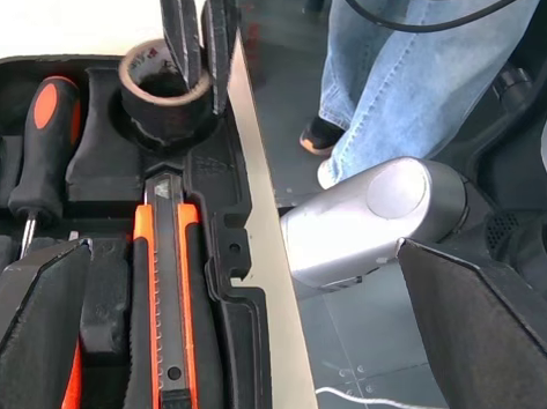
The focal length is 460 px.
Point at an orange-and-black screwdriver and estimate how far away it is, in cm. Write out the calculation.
Pixel: (175, 402)
Edge pixels: (131, 330), (215, 334)
Size in pixels = sqrt((215 - 131)**2 + (334 - 330)**2) = 84 px
Physical size ~ 3.3 cm
Distance from the camera = focal length * physical size / size in pixels = 460 * 3.3 / 84 = 18.1 cm
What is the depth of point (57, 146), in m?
0.220
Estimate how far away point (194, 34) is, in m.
0.210
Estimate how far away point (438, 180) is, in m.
0.370
